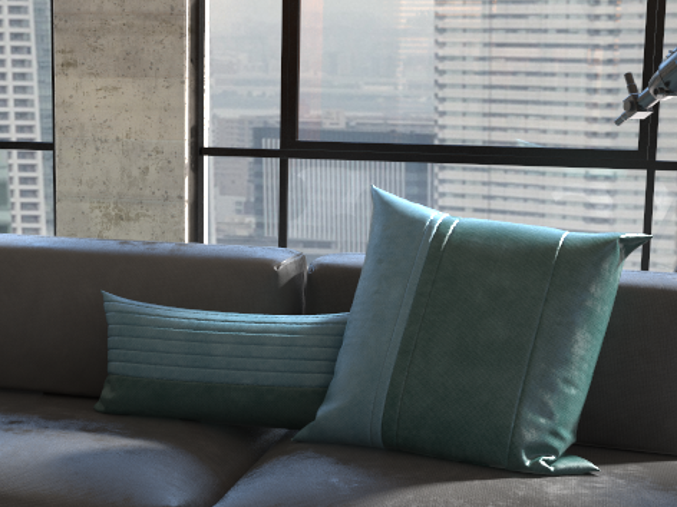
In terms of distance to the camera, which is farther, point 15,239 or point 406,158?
point 406,158

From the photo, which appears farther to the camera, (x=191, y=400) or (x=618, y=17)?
(x=618, y=17)

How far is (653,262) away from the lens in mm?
3927

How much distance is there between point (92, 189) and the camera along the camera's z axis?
4.24m

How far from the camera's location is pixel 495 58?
3961 mm

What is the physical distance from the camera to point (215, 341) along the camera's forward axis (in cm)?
240

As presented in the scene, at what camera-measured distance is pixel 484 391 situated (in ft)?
7.03

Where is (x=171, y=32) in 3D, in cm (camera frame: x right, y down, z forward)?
(-54, -71, 411)

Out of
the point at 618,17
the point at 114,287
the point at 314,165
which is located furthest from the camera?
the point at 314,165

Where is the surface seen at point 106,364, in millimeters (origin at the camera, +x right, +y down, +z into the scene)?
(-480, 230, 2614)

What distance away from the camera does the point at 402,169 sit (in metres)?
4.07

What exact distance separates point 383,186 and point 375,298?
1.82 m

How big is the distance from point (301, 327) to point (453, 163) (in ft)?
5.70

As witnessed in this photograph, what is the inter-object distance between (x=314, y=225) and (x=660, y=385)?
197 cm

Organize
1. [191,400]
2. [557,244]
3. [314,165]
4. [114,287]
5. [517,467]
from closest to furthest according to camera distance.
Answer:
1. [517,467]
2. [557,244]
3. [191,400]
4. [114,287]
5. [314,165]

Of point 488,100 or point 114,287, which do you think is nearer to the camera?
point 114,287

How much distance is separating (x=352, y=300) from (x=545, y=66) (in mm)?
1681

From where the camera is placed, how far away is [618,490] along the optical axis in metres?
2.05

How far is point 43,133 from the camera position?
4331 millimetres

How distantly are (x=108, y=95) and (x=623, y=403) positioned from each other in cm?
238

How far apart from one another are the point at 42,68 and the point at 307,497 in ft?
8.77

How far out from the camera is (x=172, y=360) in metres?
2.41

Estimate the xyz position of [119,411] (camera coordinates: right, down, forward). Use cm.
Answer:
(-43, 31, 245)
